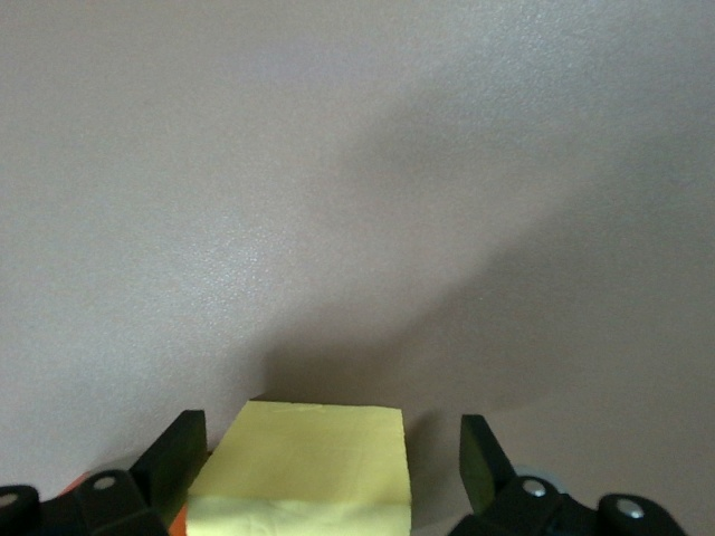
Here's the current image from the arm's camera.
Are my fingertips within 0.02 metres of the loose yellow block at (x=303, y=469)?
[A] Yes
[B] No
[B]
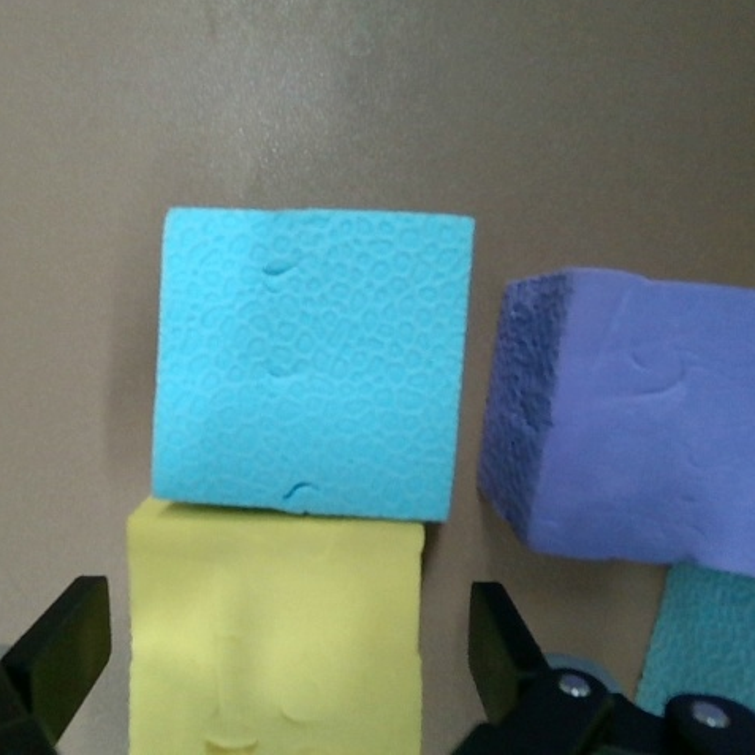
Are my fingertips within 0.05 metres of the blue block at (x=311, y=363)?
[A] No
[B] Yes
[A]
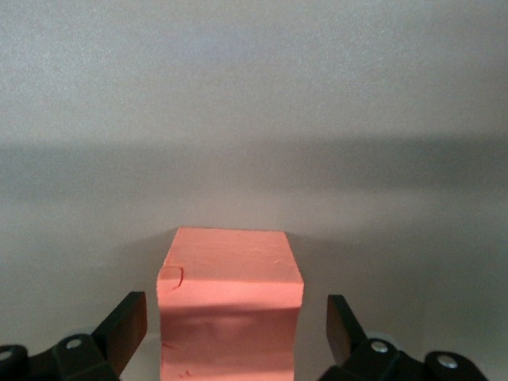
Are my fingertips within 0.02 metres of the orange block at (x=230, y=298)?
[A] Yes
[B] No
[B]
